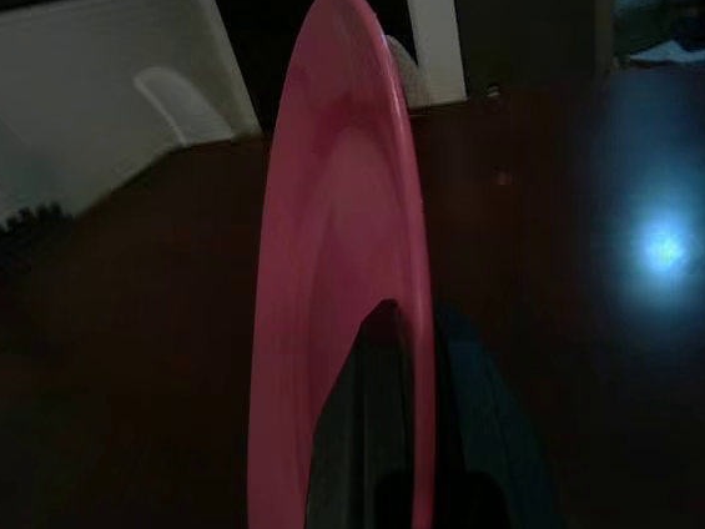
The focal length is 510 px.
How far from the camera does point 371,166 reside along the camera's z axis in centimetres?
13.4

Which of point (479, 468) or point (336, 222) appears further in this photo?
point (336, 222)

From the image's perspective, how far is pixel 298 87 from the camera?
0.173m

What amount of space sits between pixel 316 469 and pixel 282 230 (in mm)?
139

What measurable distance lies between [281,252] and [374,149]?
87 mm

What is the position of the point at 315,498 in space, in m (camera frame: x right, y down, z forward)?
(-0.005, 0.033, 0.073)

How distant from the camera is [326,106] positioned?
0.157 meters

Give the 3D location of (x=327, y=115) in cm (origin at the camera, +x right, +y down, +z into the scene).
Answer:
(-0.8, -4.7, 15.8)

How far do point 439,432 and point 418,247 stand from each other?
2.6cm

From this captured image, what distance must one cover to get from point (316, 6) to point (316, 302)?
0.096 metres

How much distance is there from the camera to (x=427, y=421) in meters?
0.070

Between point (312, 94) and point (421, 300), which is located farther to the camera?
point (312, 94)

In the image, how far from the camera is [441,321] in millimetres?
91

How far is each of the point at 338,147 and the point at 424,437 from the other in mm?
105

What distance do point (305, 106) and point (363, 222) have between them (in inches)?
2.26

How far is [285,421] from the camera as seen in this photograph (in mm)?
192

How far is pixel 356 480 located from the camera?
6.9 cm

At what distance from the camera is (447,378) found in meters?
0.077

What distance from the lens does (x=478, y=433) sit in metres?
0.071

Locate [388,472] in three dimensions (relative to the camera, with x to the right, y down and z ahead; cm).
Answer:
(0.5, 2.7, 6.8)

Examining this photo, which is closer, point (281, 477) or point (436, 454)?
point (436, 454)
